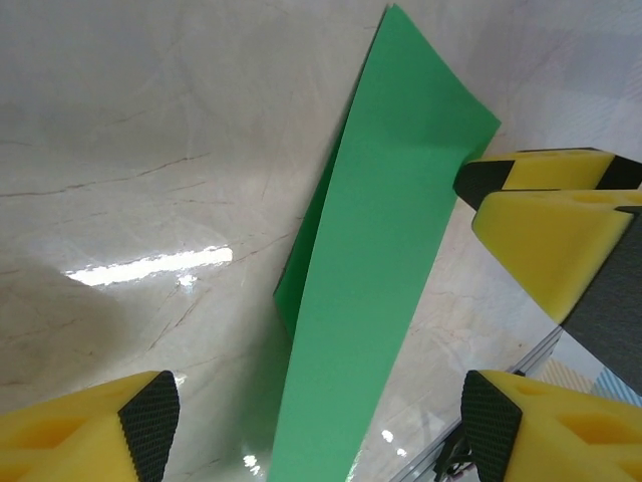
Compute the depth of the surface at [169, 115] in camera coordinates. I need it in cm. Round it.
8 cm
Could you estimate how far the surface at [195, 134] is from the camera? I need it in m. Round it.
0.09 m
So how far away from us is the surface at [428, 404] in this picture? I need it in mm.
302 mm
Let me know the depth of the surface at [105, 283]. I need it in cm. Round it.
9 cm
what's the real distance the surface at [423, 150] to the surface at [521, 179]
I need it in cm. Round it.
5 cm
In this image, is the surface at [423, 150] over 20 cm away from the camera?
no
